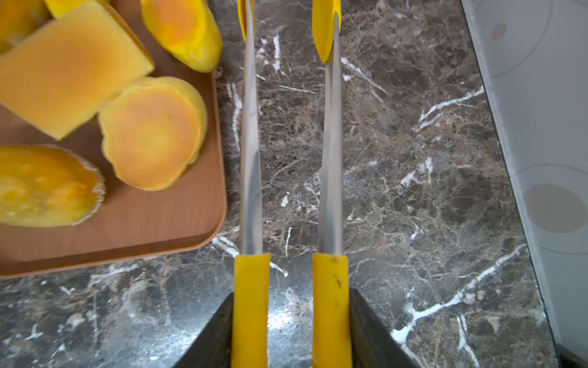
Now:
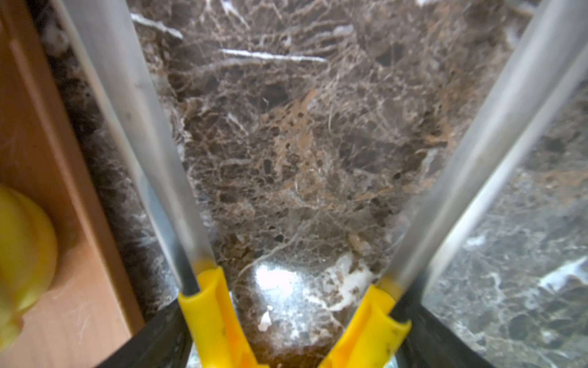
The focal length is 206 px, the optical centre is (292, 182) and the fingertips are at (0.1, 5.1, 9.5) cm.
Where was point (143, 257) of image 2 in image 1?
[229, 164]
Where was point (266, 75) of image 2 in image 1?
[294, 95]
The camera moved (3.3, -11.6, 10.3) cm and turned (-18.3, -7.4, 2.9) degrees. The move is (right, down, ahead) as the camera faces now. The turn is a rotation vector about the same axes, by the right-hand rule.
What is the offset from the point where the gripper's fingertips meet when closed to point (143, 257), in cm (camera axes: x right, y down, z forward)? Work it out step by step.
In image 1: (229, 164)
Lens distortion: small
With the camera's turn undone = (229, 164) rotated by (18.3, 7.4, -2.9) degrees = (251, 98)
Shift in y = 98 - 257 = -159 px
Pixels from centre = 98 - 182 = -84 px
Depth = (focal length × move down - pixels from centre × move ahead) / shift = (206 × (-11.6) - (-84) × 10.3) / (-159) = (-2389.6 - (-865.2)) / (-159) = -1524.4 / (-159) = 9.6 cm
Right of the camera ≈ -6.9 cm
Down from the camera ≈ 3.2 cm
Offset = (right, down, depth) - fingertips = (-6.9, 3.2, 9.6) - (0.1, 5.1, 9.5) = (-7.0, -1.9, 0.1) cm
Would the fingertips close on that exact spot? no
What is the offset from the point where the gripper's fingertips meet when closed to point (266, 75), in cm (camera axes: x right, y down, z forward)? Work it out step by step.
In image 1: (294, 95)
Lens distortion: small, but non-square pixels can throw off triangulation
Estimated depth ≈ 8.1 cm
Right of the camera ≈ -1.1 cm
Down from the camera ≈ -3.9 cm
Offset = (right, down, depth) - fingertips = (-1.1, -3.9, 8.1) - (0.1, 5.1, 9.5) = (-1.2, -9.0, -1.4) cm
Would the fingertips close on that exact spot? no
